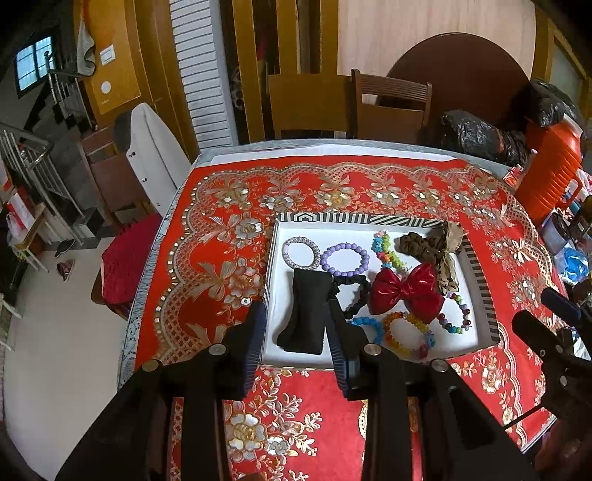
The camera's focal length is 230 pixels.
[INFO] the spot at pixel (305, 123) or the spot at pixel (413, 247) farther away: The spot at pixel (305, 123)
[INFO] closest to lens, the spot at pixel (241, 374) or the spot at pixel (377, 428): The spot at pixel (377, 428)
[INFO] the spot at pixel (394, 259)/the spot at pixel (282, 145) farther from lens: The spot at pixel (282, 145)
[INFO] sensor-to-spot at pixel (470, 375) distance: 21 cm
